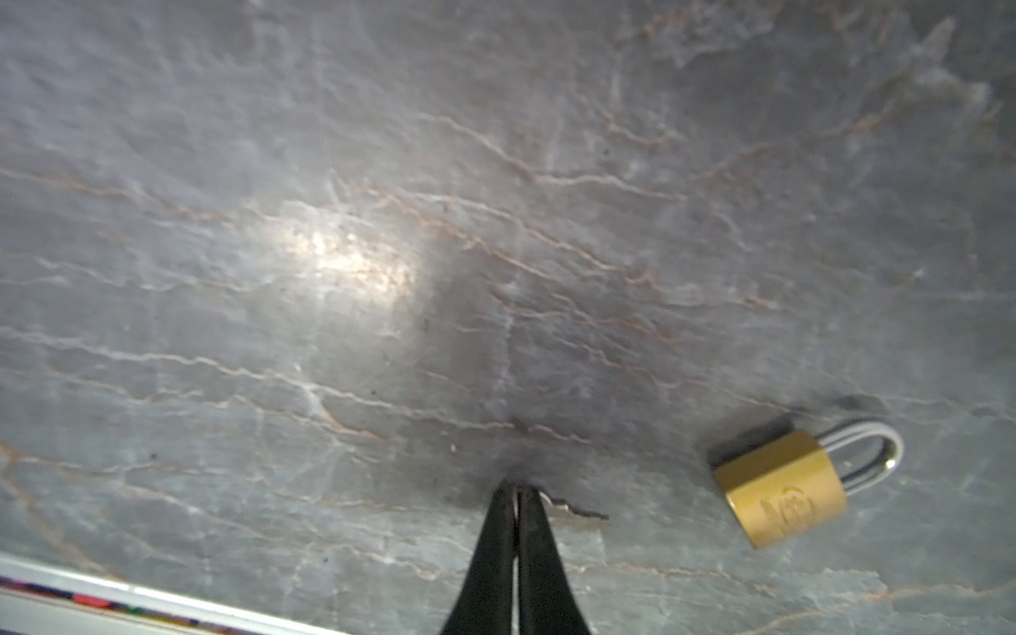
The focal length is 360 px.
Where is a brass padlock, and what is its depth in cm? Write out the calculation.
Pixel: (785, 488)
Opposite edges: (734, 511), (898, 434)
Span in the image = √((898 - 734)² + (511 - 434)²) = 181 px
Real span ≈ 4.2 cm
Distance from the camera = focal length · real span / span in the image = 360 · 4.2 / 181 = 8.4 cm
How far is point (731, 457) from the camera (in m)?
0.094
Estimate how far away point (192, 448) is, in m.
0.091
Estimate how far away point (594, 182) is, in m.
0.069
